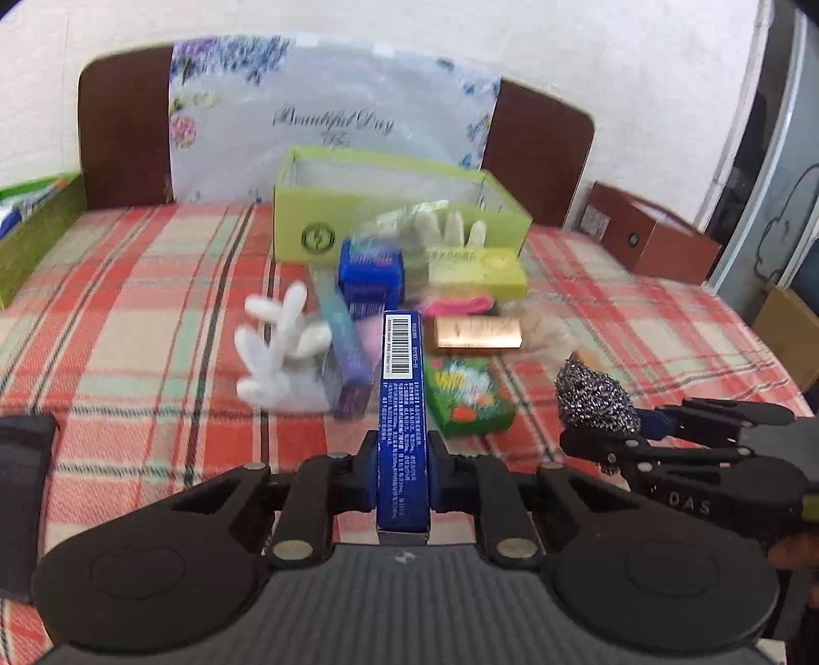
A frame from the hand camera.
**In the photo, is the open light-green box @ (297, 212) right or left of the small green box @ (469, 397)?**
left

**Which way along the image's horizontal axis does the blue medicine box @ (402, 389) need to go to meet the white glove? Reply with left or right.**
left

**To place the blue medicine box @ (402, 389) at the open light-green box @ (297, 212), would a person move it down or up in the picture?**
up

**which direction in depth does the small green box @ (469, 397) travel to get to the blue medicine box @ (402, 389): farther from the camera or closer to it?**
closer

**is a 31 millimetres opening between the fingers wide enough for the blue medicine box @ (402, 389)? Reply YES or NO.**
YES

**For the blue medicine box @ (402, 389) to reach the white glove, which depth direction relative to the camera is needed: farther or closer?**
farther

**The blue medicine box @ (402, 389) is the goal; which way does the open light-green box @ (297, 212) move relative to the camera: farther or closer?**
closer

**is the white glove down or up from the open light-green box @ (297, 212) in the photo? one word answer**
down

